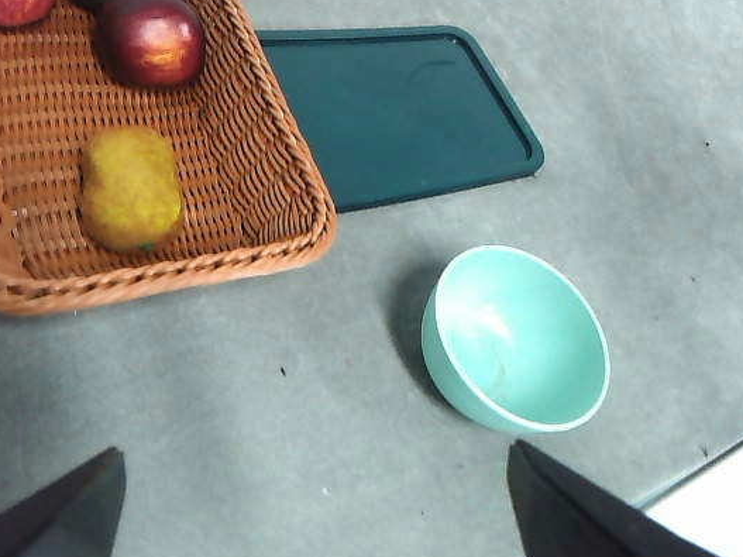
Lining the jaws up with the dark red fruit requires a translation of 10.0 centimeters left and 8.9 centimeters up.
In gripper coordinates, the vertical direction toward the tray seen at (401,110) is up.
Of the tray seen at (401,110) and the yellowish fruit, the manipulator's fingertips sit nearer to the yellowish fruit.
